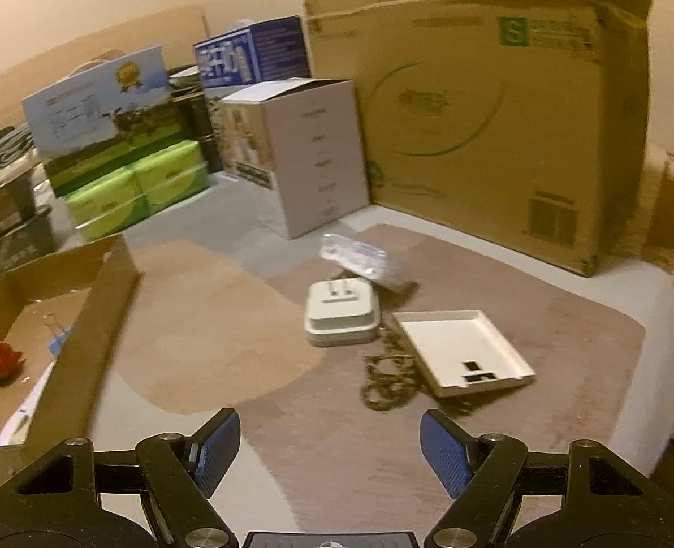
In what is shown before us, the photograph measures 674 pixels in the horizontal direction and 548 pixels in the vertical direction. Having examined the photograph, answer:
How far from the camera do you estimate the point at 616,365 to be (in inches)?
11.09

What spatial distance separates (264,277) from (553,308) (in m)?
0.303

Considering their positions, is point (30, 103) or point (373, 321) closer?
point (373, 321)

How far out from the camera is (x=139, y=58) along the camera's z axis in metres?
0.628

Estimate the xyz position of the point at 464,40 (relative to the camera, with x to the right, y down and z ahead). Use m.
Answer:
(0.124, -0.231, 0.355)

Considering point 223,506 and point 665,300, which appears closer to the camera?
point 223,506

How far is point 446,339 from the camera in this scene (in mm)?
321

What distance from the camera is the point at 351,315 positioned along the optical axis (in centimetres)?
34.7

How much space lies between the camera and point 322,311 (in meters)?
0.354

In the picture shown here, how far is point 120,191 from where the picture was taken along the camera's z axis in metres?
0.644

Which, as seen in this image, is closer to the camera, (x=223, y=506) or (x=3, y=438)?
(x=223, y=506)

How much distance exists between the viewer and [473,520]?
0.058 meters

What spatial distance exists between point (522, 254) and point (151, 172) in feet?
1.952

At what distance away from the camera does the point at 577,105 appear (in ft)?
1.002

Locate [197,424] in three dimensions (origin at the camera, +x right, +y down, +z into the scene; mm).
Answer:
(-110, 116, 302)

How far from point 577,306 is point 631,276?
0.093 metres

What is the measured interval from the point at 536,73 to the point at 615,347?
0.248m

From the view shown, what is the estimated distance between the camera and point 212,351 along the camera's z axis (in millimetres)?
373

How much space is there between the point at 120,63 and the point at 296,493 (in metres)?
0.727

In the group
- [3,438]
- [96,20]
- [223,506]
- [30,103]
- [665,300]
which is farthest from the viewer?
[96,20]

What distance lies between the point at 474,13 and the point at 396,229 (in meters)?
0.273

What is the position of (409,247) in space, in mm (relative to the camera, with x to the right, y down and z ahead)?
(82, -31, 475)

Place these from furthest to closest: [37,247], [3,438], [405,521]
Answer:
1. [37,247]
2. [3,438]
3. [405,521]
